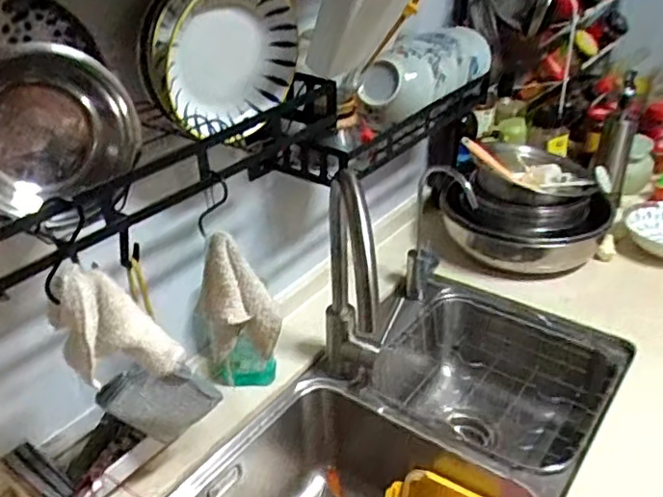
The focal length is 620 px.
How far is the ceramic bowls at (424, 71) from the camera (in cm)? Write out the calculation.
Edge pixels: (361, 112), (486, 41)
True span ≈ 23.4 cm
Apparent span = √((486 − 361)² + (112 − 41)²) = 144 px
Distance from the camera = focal length × true span / apparent span = 620 × 23.4 / 144 = 100.8 cm
